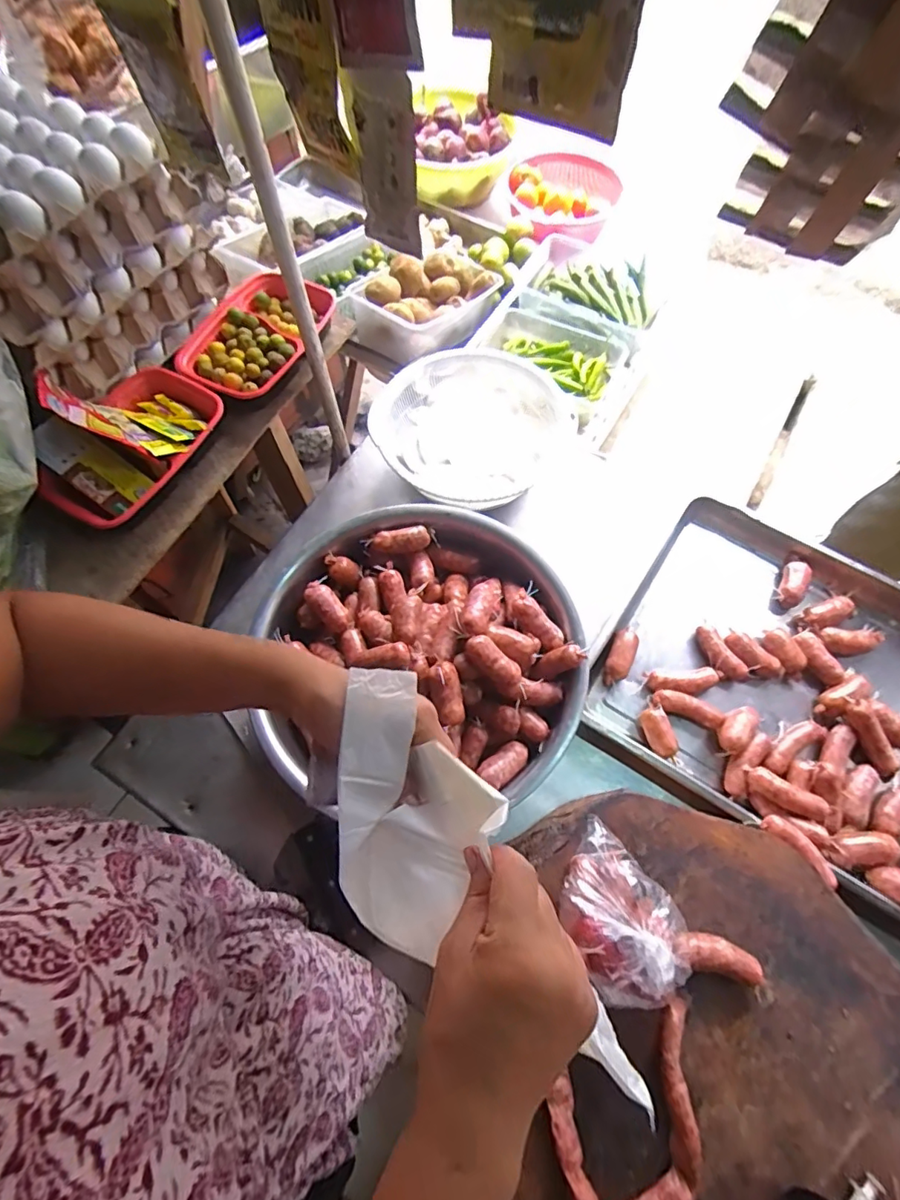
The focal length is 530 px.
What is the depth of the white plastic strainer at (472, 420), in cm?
78.7
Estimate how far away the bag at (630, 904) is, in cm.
47.5
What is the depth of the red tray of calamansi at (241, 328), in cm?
71.2
